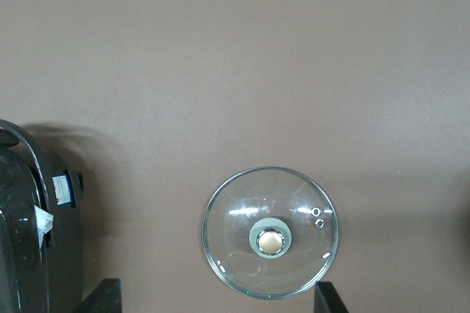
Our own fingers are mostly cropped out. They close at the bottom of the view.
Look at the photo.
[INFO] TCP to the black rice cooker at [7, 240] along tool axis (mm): 264
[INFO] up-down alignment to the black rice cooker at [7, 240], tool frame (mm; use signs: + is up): -48
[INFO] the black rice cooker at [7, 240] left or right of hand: left
